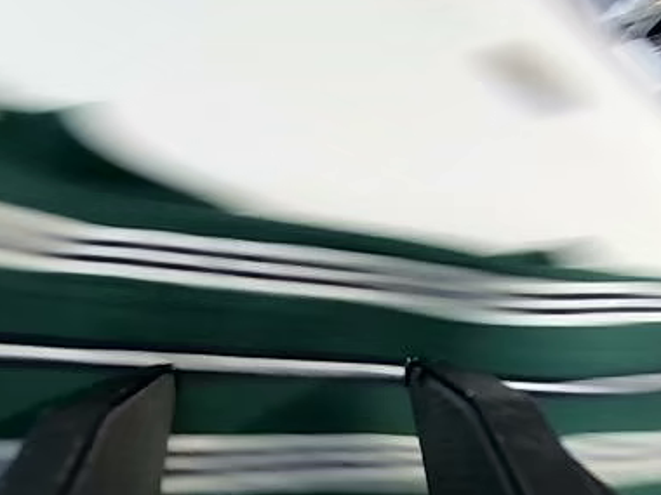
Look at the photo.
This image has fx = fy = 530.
<question>Give me the range from the camera to point (x=479, y=454).</question>
<answer>66mm</answer>
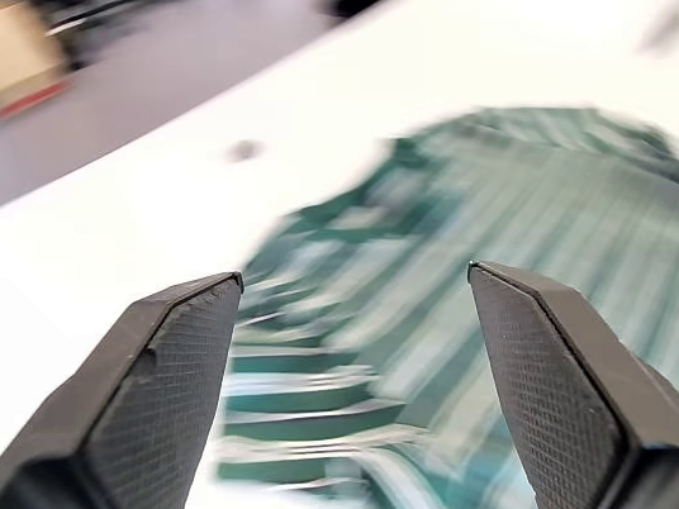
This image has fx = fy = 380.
<question>Give me the range from the camera to the green-and-white striped cotton T-shirt at (x=369, y=267).</question>
<answer>285mm</answer>
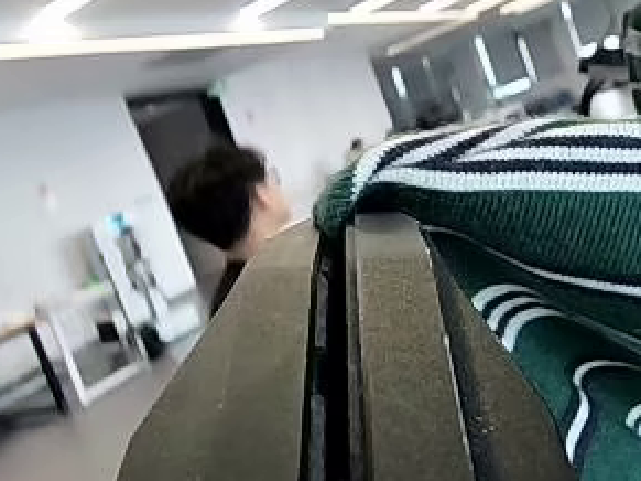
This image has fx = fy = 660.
<question>Give me the range from the camera to point (x=142, y=435).</question>
<answer>63mm</answer>
